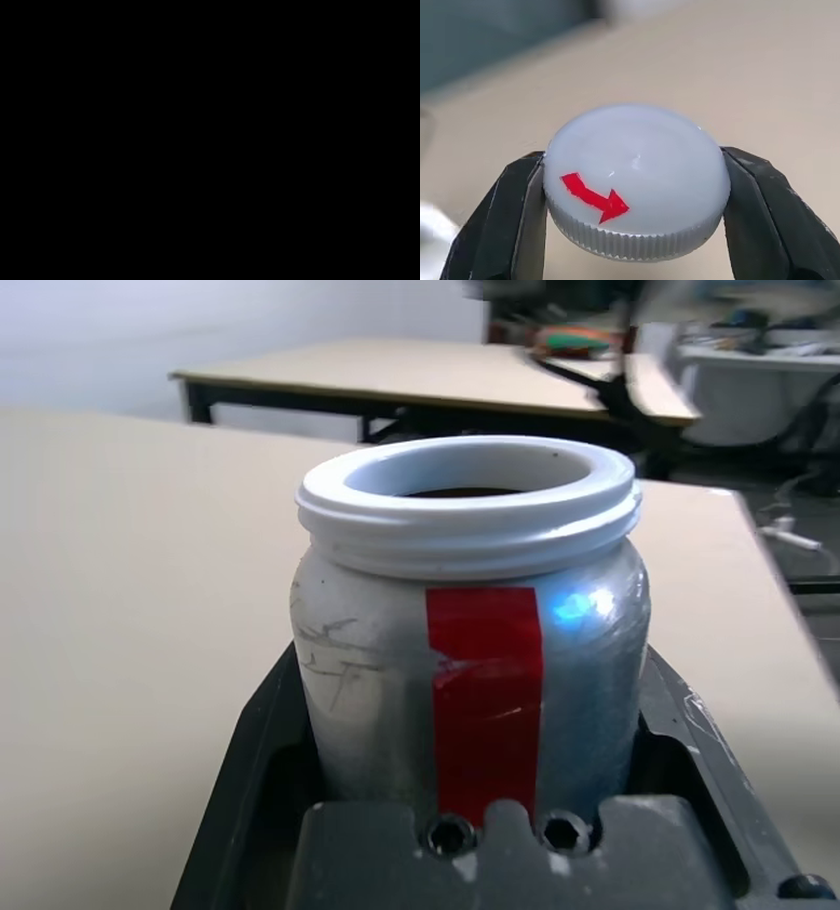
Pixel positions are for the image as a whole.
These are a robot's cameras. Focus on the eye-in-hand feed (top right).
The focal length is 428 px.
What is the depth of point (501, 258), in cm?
8.2
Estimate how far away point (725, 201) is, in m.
0.117
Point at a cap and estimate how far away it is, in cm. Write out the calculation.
Position in the image: (636, 181)
Edges: (543, 184), (730, 184)
Span in pixels = 730 - 543 = 187 px
True span ~ 5.2 cm
Distance from the camera = focal length * true span / span in pixels = 428 * 5.2 / 187 = 11.9 cm
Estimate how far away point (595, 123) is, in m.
0.134
